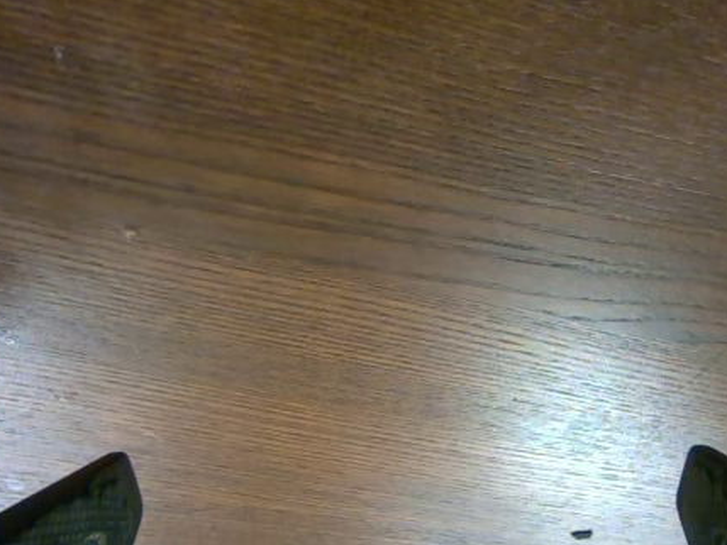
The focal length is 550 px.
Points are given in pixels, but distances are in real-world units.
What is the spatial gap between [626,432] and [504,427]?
0.045 meters

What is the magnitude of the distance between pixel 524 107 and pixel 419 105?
0.027m

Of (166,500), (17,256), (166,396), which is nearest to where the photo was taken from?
(17,256)

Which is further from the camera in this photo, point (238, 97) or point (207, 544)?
point (207, 544)

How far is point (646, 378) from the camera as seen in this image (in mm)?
177

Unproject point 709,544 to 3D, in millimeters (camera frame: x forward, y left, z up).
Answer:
(81, -55, -43)

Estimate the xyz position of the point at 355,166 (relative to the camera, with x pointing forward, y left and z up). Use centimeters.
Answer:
(14.9, 0.2, 2.8)

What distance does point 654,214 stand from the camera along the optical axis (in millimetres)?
152

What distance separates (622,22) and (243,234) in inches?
4.45

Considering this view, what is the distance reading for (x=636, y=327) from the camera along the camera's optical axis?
0.552 ft

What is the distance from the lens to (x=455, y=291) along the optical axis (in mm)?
164

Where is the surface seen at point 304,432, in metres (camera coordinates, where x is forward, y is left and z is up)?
(0.189, 0.020, -0.055)

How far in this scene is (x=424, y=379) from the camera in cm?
17.9

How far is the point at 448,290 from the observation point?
0.539 feet

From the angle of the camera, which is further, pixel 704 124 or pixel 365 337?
pixel 365 337

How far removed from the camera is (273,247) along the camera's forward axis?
0.523ft

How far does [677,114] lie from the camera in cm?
14.0

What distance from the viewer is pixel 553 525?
208 millimetres

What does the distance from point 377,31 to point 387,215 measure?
4.7cm

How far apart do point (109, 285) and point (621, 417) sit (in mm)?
171

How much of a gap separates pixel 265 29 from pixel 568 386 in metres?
0.141

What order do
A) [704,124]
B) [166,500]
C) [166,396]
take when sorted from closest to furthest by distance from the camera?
[704,124] → [166,396] → [166,500]

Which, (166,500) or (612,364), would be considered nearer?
(612,364)
